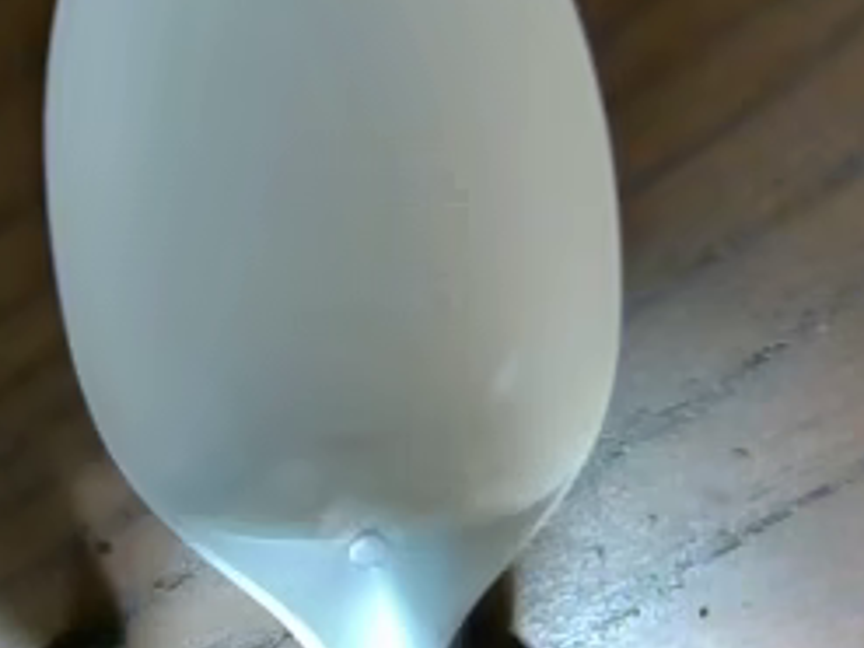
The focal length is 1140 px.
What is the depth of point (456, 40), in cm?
6.6
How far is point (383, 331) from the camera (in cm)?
7.4
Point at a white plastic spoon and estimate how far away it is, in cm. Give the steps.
Pixel: (337, 232)
Opposite edges: (69, 332), (617, 290)
Span in the image = √((617 - 69)² + (332 - 290)²) = 550 px
Real span ≈ 3.6 cm
Distance = focal length · real span / span in the image = 1140 · 3.6 / 550 = 7.5 cm
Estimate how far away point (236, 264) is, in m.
0.072
